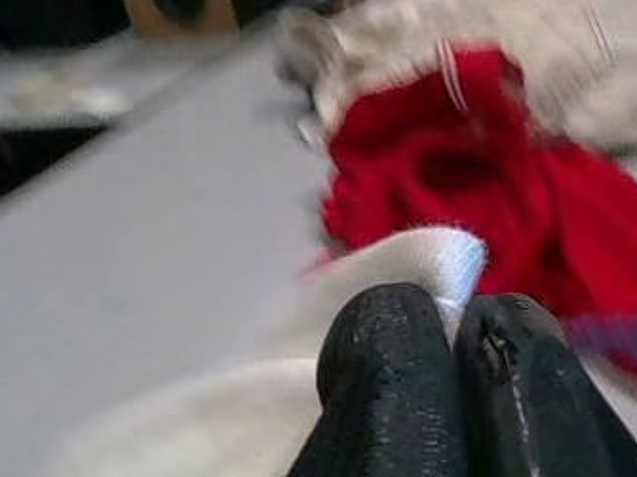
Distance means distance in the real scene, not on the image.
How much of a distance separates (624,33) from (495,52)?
0.179 metres

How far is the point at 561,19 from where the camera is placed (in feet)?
2.202

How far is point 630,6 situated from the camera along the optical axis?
0.674 m

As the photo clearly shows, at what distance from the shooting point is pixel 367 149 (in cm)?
62.6

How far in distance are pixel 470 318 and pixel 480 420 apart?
0.70 inches

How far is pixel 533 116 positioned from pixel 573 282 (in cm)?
21.4

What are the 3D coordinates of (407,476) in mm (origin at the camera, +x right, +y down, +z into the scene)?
(7, 19, 60)

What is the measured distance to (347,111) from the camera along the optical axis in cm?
62.5

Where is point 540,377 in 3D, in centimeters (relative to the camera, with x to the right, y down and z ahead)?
(2.1, 1.3, 7.0)

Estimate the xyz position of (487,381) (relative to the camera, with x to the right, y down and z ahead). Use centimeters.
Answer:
(1.6, 1.4, 7.2)

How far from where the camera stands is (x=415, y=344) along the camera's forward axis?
7.8 cm

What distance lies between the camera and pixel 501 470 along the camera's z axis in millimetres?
62

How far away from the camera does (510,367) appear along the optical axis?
0.072 m

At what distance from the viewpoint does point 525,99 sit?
0.636 m

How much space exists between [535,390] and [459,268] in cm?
3.5

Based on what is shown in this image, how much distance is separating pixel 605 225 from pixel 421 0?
395mm

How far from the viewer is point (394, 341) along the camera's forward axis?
0.079 meters
